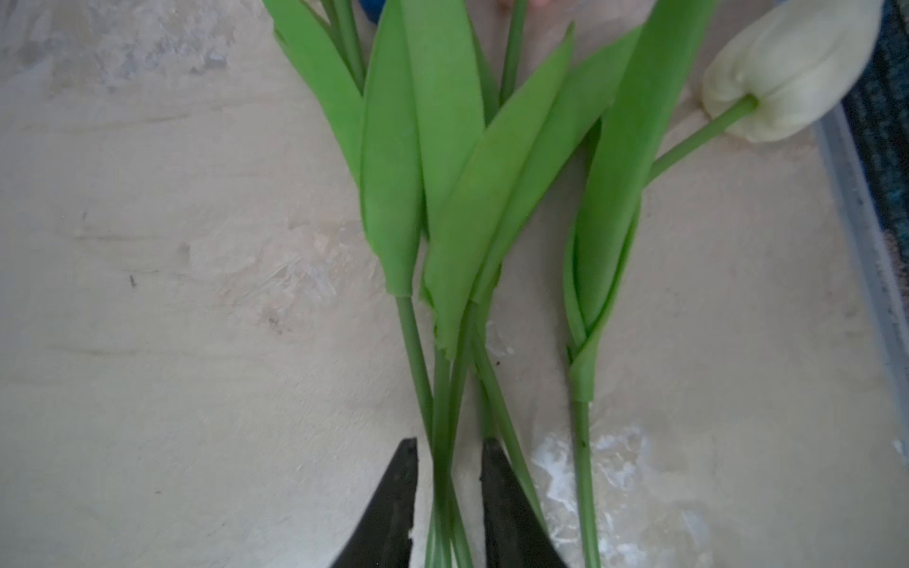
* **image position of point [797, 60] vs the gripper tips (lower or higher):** higher
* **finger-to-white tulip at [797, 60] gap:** 15.2 centimeters
